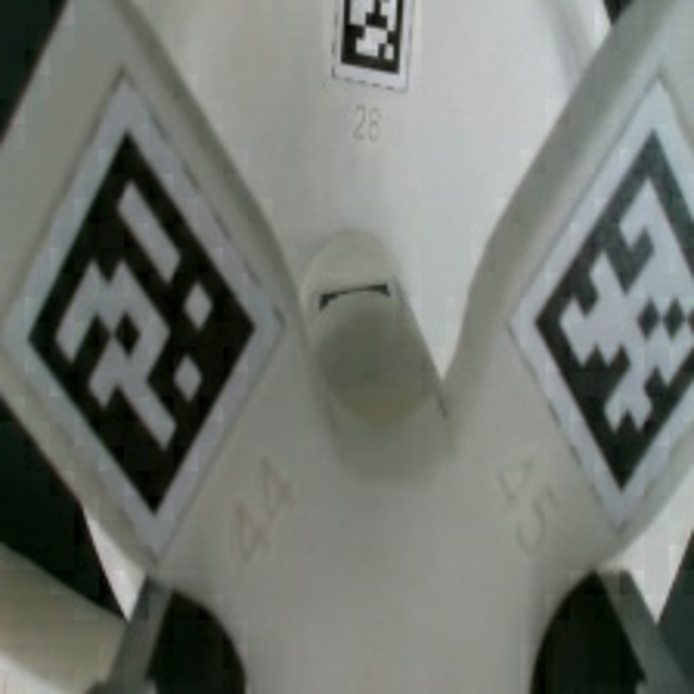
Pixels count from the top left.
The camera sees the point at <463, 658> at a depth of 0.07 m.
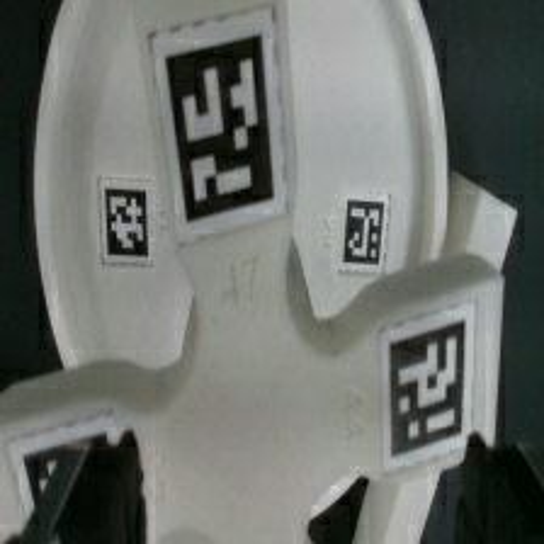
The camera sees the point at <200, 467> at a depth of 0.10 m.
